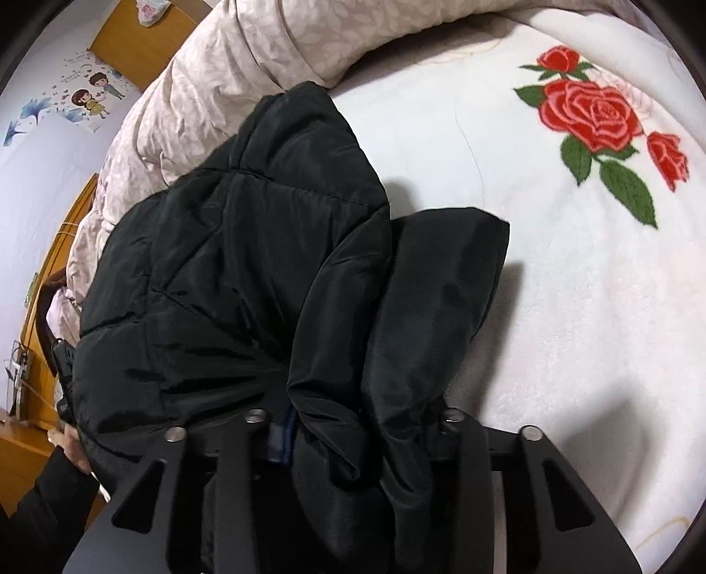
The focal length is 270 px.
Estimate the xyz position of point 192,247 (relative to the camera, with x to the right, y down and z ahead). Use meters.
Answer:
(-0.092, -0.028, 0.135)

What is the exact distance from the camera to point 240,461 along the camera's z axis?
59mm

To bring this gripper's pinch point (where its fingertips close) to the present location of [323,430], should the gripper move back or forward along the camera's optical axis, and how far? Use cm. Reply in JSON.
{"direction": "back", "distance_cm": 4.8}

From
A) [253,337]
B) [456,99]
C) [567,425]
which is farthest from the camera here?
[456,99]

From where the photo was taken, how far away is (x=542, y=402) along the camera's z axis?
3.29 inches

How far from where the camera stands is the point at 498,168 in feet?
0.435

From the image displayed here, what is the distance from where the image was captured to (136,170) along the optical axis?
360mm

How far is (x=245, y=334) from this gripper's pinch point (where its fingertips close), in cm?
5.7

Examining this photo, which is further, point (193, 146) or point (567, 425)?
point (193, 146)

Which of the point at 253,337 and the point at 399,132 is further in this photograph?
the point at 399,132

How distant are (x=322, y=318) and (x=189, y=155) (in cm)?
44.5

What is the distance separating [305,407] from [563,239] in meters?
0.136

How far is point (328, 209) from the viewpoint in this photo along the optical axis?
0.109m

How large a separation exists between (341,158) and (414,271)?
63 mm

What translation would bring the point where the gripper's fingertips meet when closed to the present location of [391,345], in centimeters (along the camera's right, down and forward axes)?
(1.2, -2.0, -4.0)

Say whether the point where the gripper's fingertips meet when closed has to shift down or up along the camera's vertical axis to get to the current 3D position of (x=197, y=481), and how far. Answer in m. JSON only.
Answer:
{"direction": "down", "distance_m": 0.018}

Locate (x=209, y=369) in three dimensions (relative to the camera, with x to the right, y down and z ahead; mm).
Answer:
(-77, 40, 129)

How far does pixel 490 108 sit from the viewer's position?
0.494 ft

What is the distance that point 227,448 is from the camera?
0.206 ft

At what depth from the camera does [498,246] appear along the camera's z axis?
9.1 centimetres

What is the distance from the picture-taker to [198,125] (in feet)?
1.040

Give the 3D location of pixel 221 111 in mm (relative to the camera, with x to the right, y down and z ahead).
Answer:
(-191, -270, 296)

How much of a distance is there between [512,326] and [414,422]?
61 mm

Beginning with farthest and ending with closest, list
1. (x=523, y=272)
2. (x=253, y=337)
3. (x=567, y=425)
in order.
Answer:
(x=253, y=337)
(x=523, y=272)
(x=567, y=425)

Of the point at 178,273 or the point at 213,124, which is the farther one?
the point at 213,124

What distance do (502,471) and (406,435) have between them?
37 millimetres
